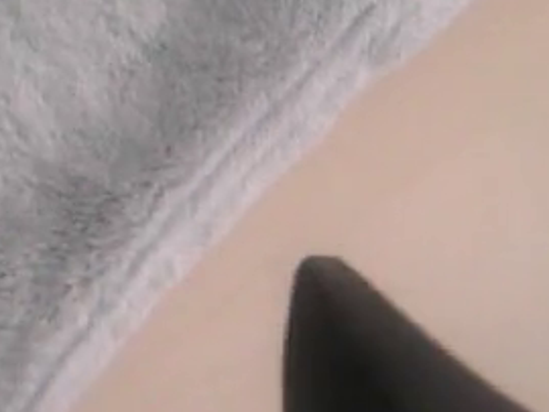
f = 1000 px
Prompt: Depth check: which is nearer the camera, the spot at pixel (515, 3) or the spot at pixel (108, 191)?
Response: the spot at pixel (108, 191)

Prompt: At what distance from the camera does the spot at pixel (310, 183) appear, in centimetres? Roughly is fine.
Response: about 21 cm

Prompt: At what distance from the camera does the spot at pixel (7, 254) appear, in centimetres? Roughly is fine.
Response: about 17 cm

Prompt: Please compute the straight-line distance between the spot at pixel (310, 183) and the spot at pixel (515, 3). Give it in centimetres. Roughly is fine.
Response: about 7 cm

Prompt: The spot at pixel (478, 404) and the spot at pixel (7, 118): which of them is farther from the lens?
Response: the spot at pixel (7, 118)

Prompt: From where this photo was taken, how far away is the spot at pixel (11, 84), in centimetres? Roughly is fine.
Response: about 16 cm

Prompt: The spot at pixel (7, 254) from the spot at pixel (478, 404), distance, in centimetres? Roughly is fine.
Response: about 10 cm

